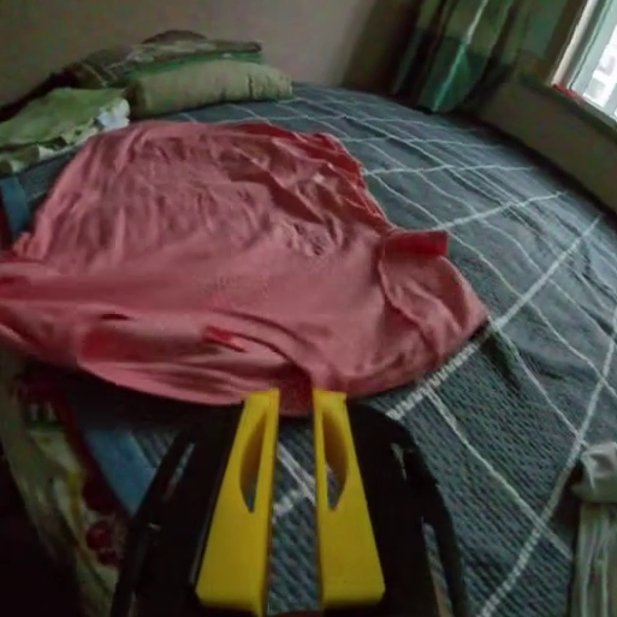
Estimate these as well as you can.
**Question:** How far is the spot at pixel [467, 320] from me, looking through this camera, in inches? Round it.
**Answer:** 15 in

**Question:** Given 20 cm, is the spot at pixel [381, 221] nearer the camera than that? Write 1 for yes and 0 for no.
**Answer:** 0

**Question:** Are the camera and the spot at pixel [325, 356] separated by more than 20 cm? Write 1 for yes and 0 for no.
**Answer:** 1

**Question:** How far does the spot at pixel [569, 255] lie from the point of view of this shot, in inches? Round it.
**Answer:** 28 in

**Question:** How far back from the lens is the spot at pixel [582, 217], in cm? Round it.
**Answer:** 104 cm

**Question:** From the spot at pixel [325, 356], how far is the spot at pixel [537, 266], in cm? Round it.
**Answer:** 54 cm

